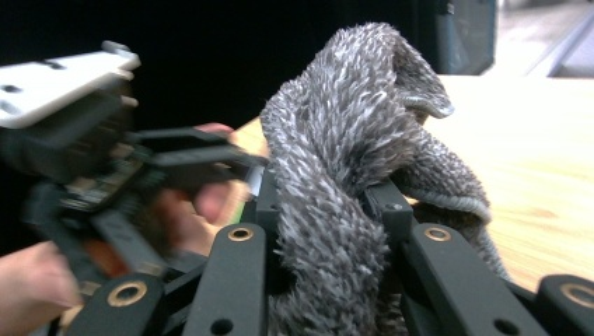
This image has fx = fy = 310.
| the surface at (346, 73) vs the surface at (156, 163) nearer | the surface at (346, 73) |
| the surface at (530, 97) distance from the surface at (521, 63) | 172.8 centimeters |
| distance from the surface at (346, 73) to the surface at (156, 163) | 12.6 centimeters |
